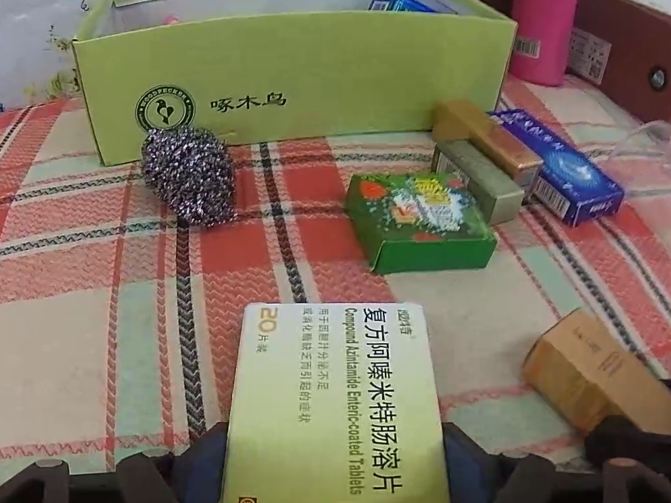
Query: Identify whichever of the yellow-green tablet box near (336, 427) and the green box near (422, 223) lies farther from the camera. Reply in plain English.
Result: My answer is the green box.
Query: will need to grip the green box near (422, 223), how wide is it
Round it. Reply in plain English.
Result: Roughly 0.07 metres.
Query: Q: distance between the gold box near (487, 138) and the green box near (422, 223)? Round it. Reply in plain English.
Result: It's about 0.10 metres.
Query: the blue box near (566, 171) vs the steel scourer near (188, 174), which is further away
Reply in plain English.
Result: The more distant is the blue box.
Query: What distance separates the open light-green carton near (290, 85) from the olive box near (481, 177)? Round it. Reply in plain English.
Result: About 0.13 metres.
